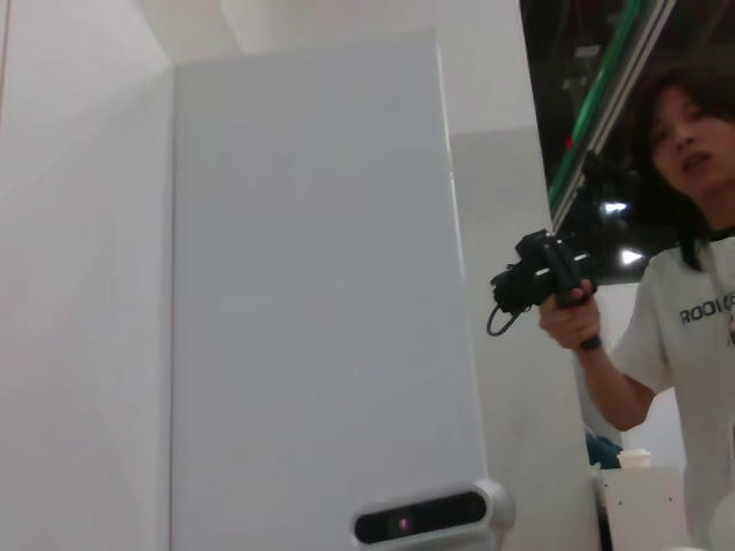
The spot at <141, 406> is at a depth of 78.2 cm.
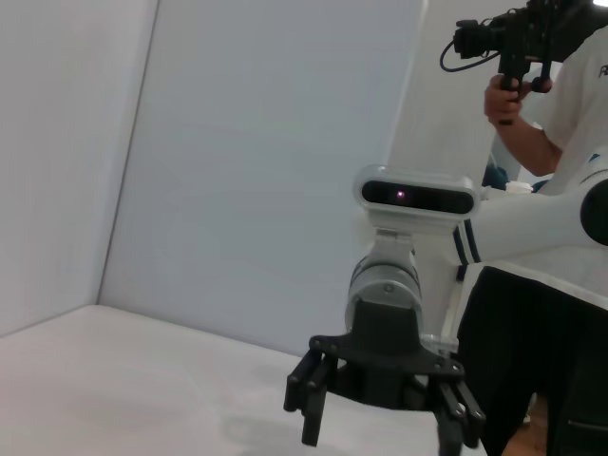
The spot at <360, 440> is at a depth of 64.7 cm.
